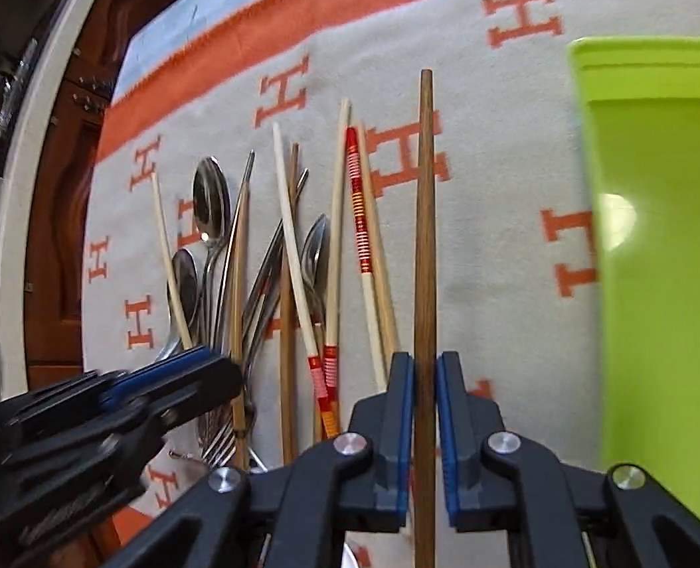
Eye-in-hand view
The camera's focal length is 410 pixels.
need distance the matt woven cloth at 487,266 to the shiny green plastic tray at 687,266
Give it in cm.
About 10.1 centimetres
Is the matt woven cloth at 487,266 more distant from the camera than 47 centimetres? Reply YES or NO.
NO
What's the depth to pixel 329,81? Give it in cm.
About 25.2 centimetres
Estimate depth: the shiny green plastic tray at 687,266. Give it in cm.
About 14.1 centimetres
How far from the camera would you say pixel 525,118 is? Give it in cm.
About 18.9 centimetres
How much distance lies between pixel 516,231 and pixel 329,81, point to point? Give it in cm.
About 16.2 centimetres
